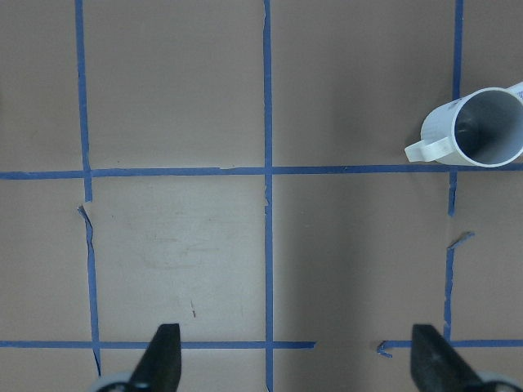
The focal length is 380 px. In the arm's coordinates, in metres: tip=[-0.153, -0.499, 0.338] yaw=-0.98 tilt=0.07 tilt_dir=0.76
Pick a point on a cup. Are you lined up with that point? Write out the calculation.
Cup: at (478, 129)
Where the gripper would land: (278, 229)
Gap right in the image ≈ 0.258 m
Gap up in the image ≈ 0.126 m
Image right, in the arm's axes = (cos(yaw), sin(yaw)) = (cos(-0.98), sin(-0.98)) = (0.557, -0.830)
Image up, in the arm's axes = (-sin(yaw), cos(yaw)) = (0.830, 0.557)
Move = gap right × image right + gap up × image up = 0.258 × (0.557, -0.830) + 0.126 × (0.830, 0.557) = (0.248, -0.144) m
New position = tip + move = (-0.153, -0.499) + (0.248, -0.144) = (0.095, -0.643) m
Distance to move = √(0.248² + (-0.144)²) = 0.287 m
Lined up (within 0.02 m)? 0.287 ≥ 0.02, so no
